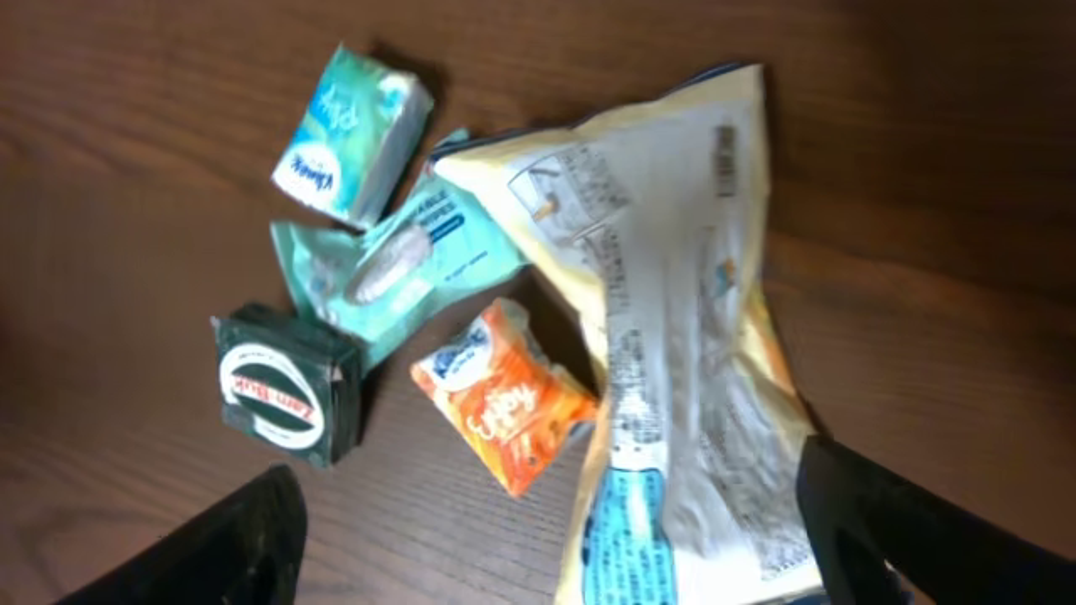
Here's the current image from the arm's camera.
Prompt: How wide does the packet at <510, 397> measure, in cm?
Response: About 6.2 cm.

